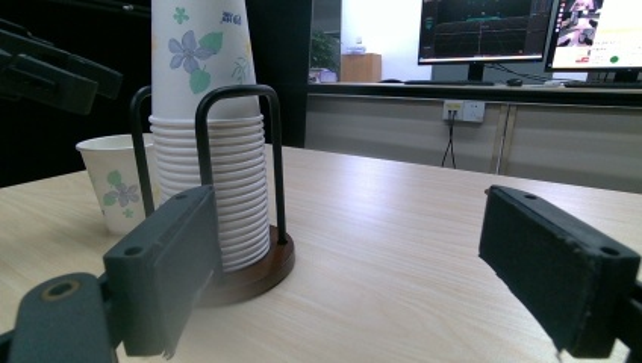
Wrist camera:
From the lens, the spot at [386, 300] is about 20.7 centimeters away.
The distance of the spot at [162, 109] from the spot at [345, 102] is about 160.3 centimeters.
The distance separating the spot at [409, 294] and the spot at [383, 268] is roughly 3.2 centimeters.
